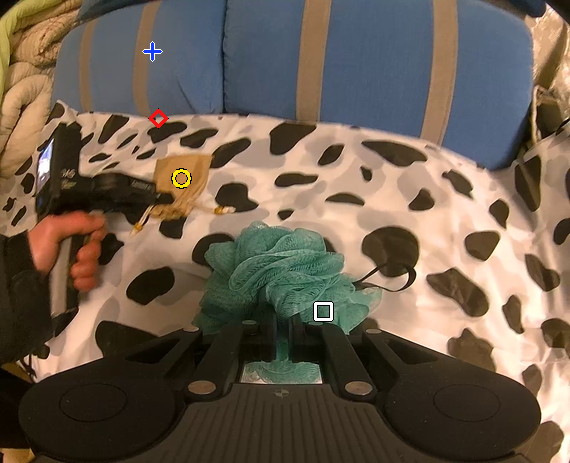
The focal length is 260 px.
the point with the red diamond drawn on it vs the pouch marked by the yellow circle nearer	The pouch marked by the yellow circle
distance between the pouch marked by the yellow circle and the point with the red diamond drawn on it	0.285 m
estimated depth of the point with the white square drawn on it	0.135 m
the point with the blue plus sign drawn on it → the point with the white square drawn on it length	0.612 m
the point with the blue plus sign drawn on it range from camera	0.409 m
